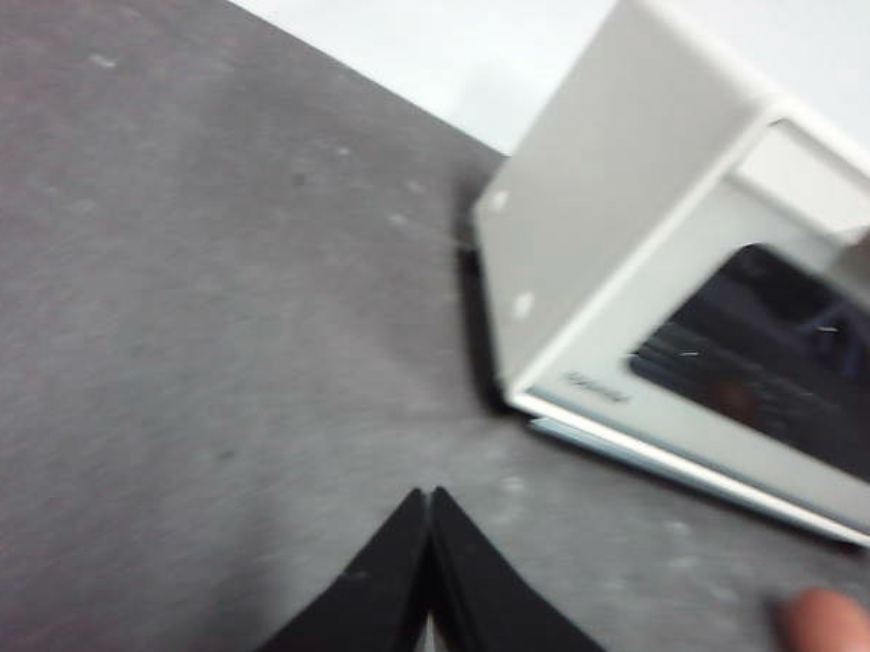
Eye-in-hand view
the egg at <834, 641> sideways correction: 21.4 centimeters to the right.
the egg at <834, 641> observed depth: 34.9 centimeters.
required vertical end effector shift to the egg at <834, 641>, wrist frame: 19.8 centimeters down.
